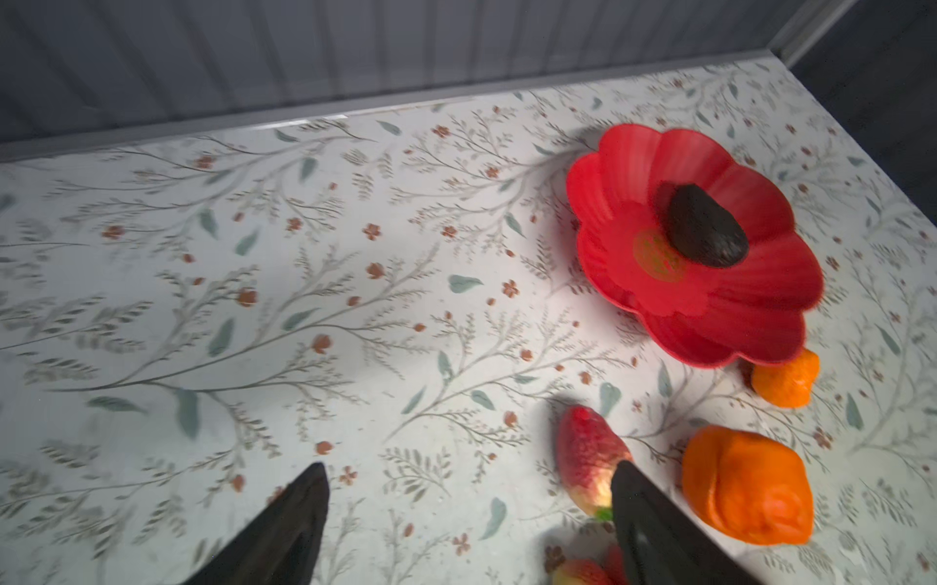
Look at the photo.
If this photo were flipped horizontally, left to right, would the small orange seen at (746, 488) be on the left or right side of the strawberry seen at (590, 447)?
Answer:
left
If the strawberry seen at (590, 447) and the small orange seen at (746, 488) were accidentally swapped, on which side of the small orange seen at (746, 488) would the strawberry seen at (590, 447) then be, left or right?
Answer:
right
